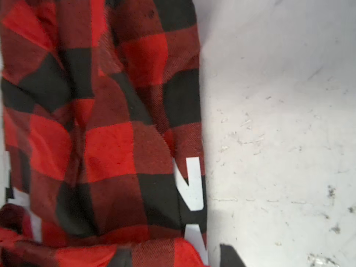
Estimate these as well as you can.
[INFO] the white letter near (190, 188) camera range (millimetres): 182
[INFO] depth to the point at (243, 250) (millimetres): 187
[INFO] line length the white letter near (190, 188) to the point at (40, 78) (millimetres): 141
[INFO] range to the point at (180, 109) (millimetres): 181
[INFO] the point at (90, 8) ↔ the point at (39, 72) distance (millimetres): 63
[INFO] measured depth of the point at (51, 35) (millimetres): 203
